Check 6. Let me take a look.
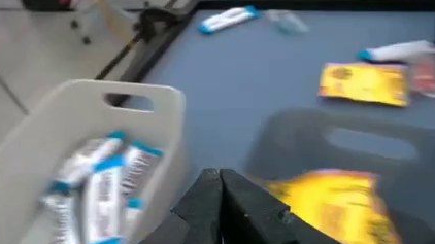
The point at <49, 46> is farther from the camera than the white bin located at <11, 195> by 2.16 m.
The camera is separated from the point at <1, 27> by 2.88 m.
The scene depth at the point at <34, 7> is 2.99 m.
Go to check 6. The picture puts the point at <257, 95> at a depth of 0.39 m.
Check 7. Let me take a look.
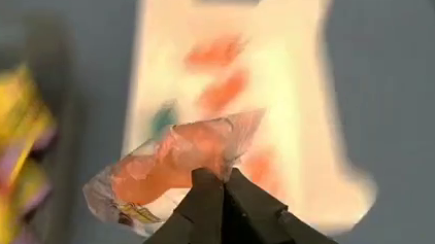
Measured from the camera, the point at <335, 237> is 0.25 m away.
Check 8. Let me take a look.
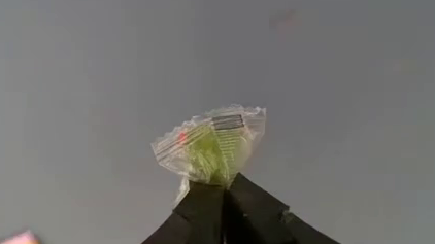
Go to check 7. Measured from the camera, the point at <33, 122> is 0.24 m away.
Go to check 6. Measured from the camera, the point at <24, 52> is 2.44 m away.
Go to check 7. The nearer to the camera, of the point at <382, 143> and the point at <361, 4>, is the point at <382, 143>.
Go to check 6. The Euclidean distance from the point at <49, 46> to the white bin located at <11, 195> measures 2.50 m.
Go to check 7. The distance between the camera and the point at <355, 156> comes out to 0.28 m.
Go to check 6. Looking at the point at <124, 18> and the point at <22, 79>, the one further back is the point at <124, 18>.
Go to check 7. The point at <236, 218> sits 0.08 m from the camera.
